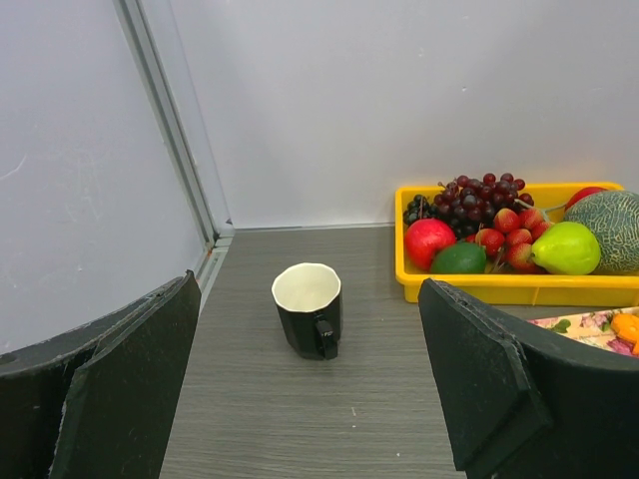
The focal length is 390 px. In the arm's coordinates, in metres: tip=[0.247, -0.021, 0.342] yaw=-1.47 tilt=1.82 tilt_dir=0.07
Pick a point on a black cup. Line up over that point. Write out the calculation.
Black cup: at (307, 291)
Going straight down, the gripper lands: below the picture
Offset right in the picture ≈ -0.039 m
Offset up in the picture ≈ 0.266 m
Picture right, in the arm's axes = (cos(yaw), sin(yaw)) = (cos(-1.47), sin(-1.47)) = (0.101, -0.995)
Picture up, in the arm's axes = (-sin(yaw), cos(yaw)) = (0.995, 0.101)
Move = offset right × picture right + offset up × picture up = -0.039 × (0.101, -0.995) + 0.266 × (0.995, 0.101) = (0.261, 0.066) m
New position = tip + move = (0.247, -0.021) + (0.261, 0.066) = (0.508, 0.045) m
Length of the move = √(0.261² + 0.066²) = 0.269 m
Lined up already (within 0.02 m)? 0.269 ≥ 0.02, so no
